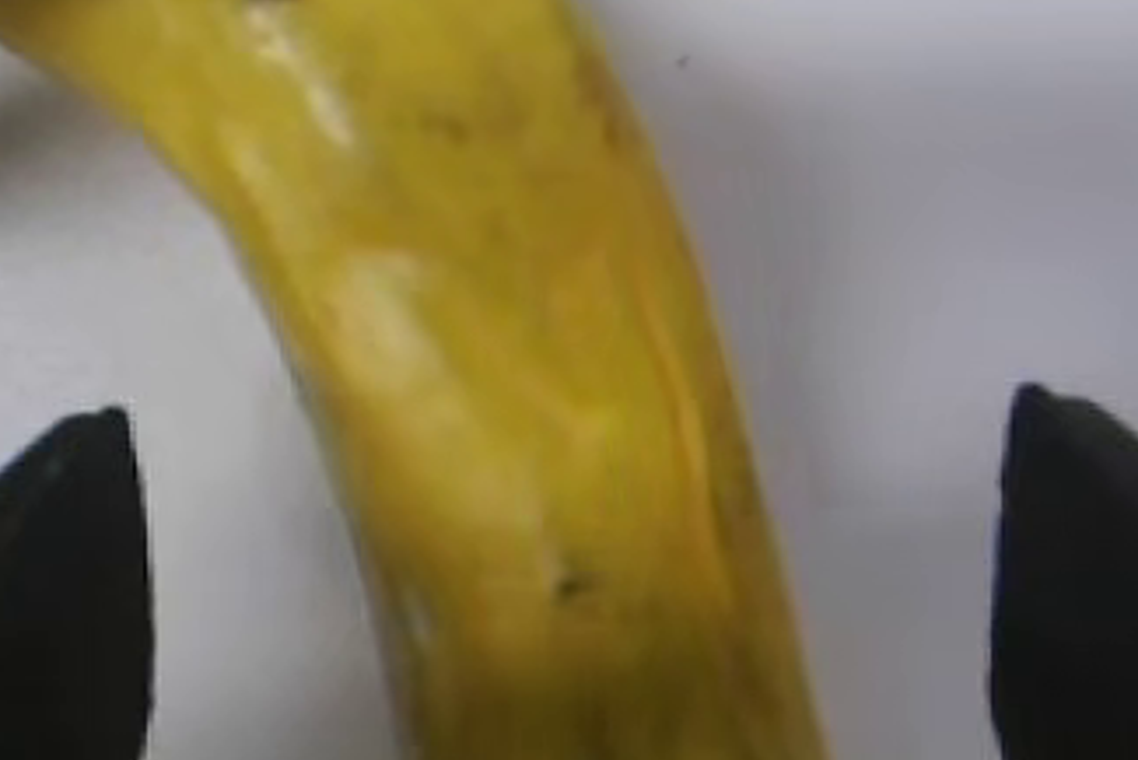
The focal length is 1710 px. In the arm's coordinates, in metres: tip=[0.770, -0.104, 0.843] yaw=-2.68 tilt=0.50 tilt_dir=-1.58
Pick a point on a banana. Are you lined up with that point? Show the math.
Banana: at (519, 443)
Going straight down, the gripper lands at: (556, 509)
Gap right in the picture ≈ -0.002 m
Gap up in the picture ≈ 0.005 m
Picture right, in the arm's axes = (cos(yaw), sin(yaw)) = (cos(-2.68), sin(-2.68)) = (-0.895, -0.445)
Picture up, in the arm's axes = (-sin(yaw), cos(yaw)) = (0.445, -0.895)
Move = gap right × picture right + gap up × picture up = -0.002 × (-0.895, -0.445) + 0.005 × (0.445, -0.895) = (0.004, -0.004) m
Goal = tip + move = (0.770, -0.104) + (0.004, -0.004) = (0.774, -0.108) m
Length of the move = √(0.004² + (-0.004)²) = 0.006 m
Lined up (within 0.02 m)? 0.006 < 0.02, so yes
